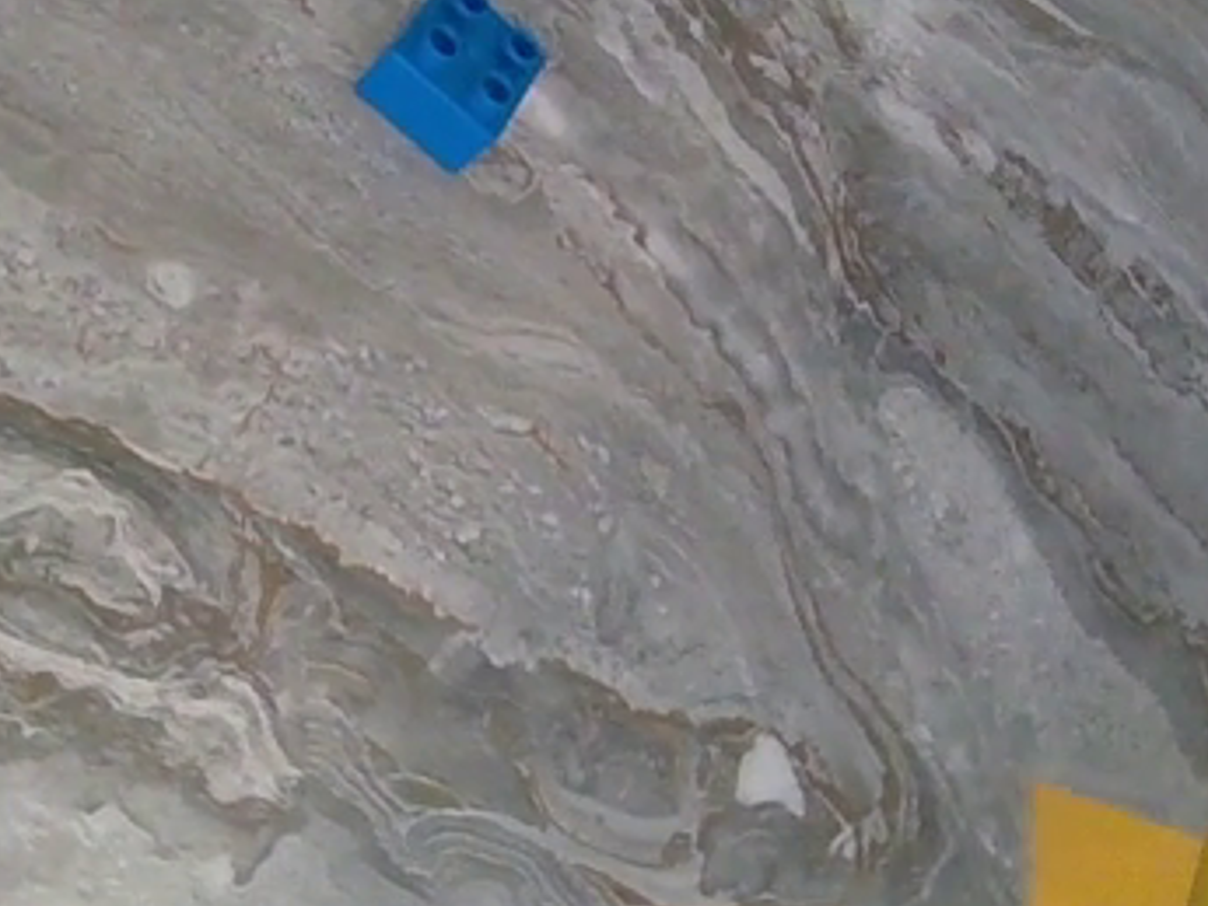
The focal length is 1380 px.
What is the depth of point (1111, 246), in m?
0.481
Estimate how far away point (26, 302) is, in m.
0.263
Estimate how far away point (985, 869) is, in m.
0.355
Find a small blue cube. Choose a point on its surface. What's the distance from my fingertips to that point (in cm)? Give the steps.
Where the fingertips would meet: at (491, 896), depth ≈ 9.3 cm
Small blue cube: at (460, 71), depth ≈ 31.5 cm
Forward = object depth - fingertip depth = 31.5 - 9.3 = 22.2 cm
Right of the fingertips ≈ -0.4 cm
Down from the fingertips ≈ -10.6 cm
Total distance = √(forward² + right² + down²) = √(22.2² + (-0.4)² + (-10.6)²) = 24.6 cm
